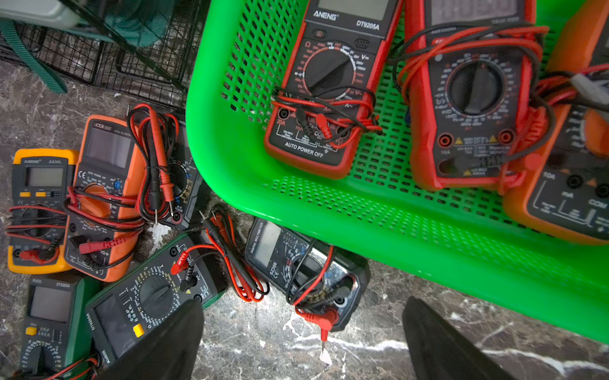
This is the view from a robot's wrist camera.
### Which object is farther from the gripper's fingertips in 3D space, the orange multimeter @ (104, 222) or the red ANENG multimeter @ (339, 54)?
the orange multimeter

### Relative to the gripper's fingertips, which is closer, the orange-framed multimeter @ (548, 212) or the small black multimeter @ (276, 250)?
the small black multimeter

